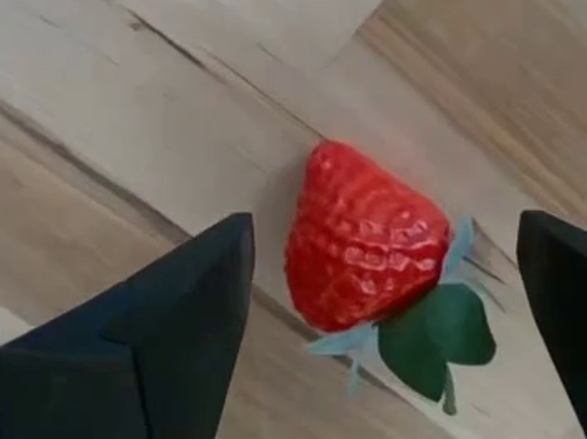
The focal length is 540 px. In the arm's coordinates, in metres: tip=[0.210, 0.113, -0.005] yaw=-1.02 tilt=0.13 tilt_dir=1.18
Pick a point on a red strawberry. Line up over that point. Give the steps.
Red strawberry: pixel (370, 231)
Spot straight below the gripper: (393, 236)
Error right in the picture ≈ -0.004 m
Error up in the picture ≈ 0.008 m
Picture right, in the arm's axes = (cos(yaw), sin(yaw)) = (cos(-1.02), sin(-1.02)) = (0.523, -0.852)
Picture up, in the arm's axes = (-sin(yaw), cos(yaw)) = (0.852, 0.523)
Move = error right · picture right + error up · picture up = -0.004 · (0.523, -0.852) + 0.008 · (0.852, 0.523) = (0.005, 0.008) m
Target = tip + move = (0.210, 0.113) + (0.005, 0.008) = (0.215, 0.121) m
Distance to move = √(0.005² + 0.008²) = 0.009 m
Already lined up (within 0.02 m)? 0.009 < 0.02, so yes
